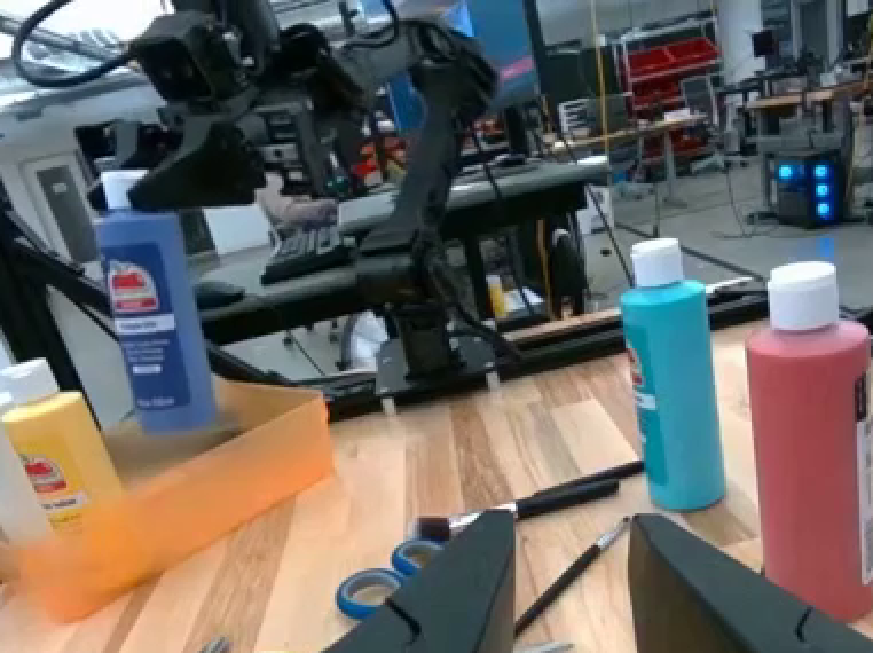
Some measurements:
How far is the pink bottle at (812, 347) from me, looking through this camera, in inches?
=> Approximately 11.7 inches
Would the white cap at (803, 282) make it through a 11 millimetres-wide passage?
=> Nope
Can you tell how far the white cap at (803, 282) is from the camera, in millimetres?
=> Approximately 298 millimetres
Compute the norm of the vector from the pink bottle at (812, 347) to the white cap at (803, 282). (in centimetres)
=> Approximately 2.6 centimetres
